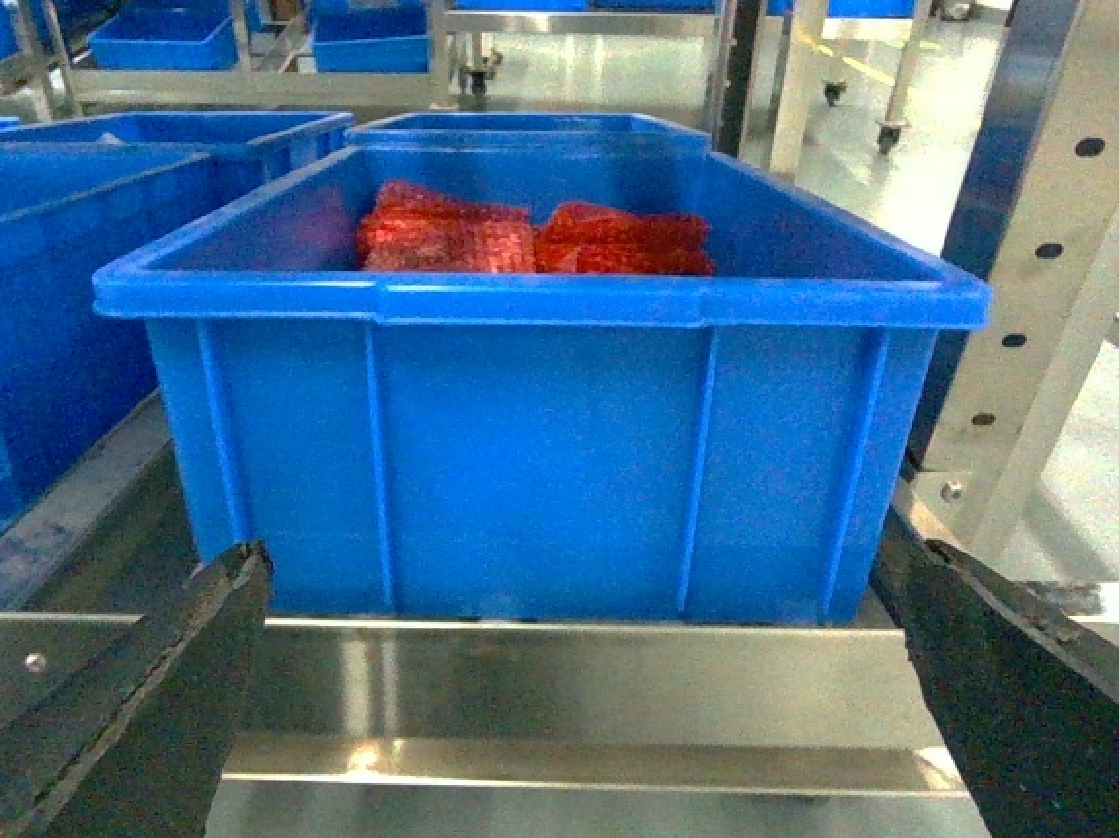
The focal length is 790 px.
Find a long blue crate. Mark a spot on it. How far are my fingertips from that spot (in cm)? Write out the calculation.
Where the fingertips would meet: pixel (578, 564), depth ≈ 10.1 cm
Long blue crate: pixel (441, 443), depth ≈ 32.7 cm
Forward = object depth - fingertip depth = 32.7 - 10.1 = 22.6 cm
Right of the fingertips ≈ -3.7 cm
Down from the fingertips ≈ 0.1 cm
Total distance = sqrt(forward^2 + right^2 + down^2) = sqrt(22.6^2 + (-3.7)^2 + 0.1^2) = 22.9 cm
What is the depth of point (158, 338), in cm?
31.2
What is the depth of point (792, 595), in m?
0.36
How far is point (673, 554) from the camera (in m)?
0.35
